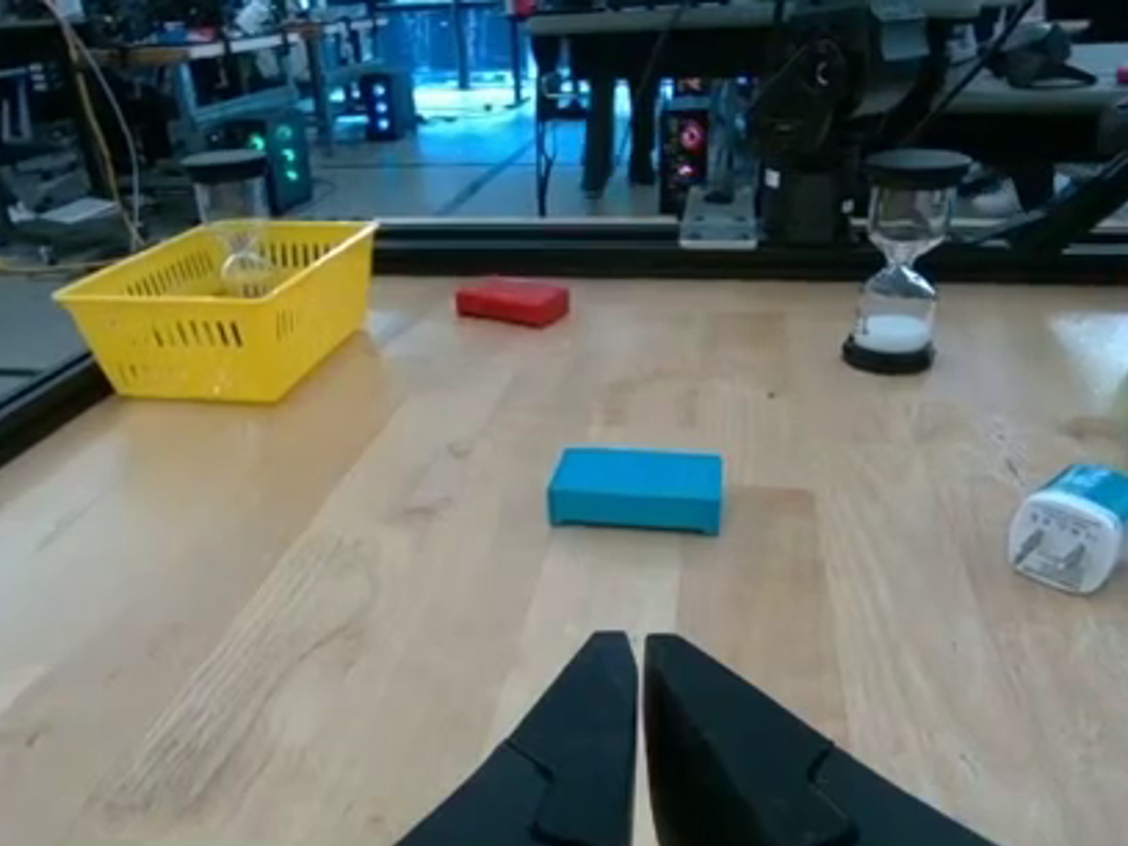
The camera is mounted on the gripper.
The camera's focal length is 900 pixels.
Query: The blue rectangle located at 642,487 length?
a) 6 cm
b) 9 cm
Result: a) 6 cm
